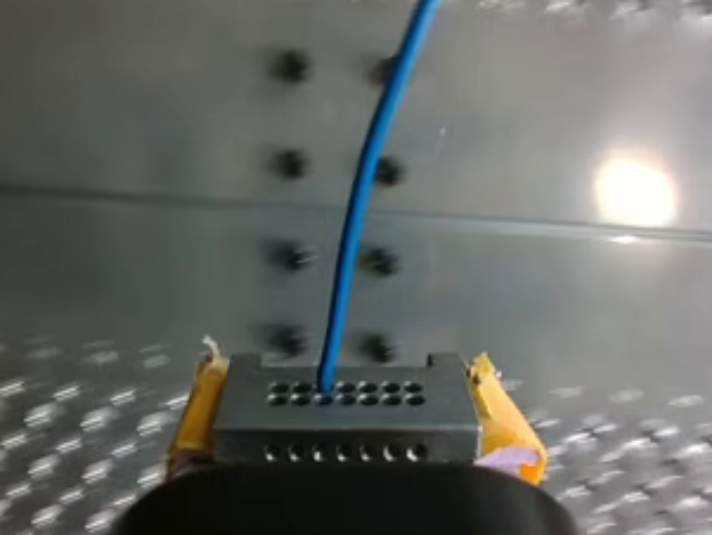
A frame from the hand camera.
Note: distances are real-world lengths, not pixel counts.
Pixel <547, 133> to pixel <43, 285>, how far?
My estimate is 17.3 cm.

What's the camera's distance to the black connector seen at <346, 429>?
The camera is 10.7 cm from the black connector seen at <346, 429>.

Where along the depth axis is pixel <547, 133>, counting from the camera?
The camera is 22.7 cm from pixel <547, 133>.

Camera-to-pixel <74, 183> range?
Close to 23.3 cm.

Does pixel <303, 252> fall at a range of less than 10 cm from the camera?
No

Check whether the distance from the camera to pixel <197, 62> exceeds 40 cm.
No

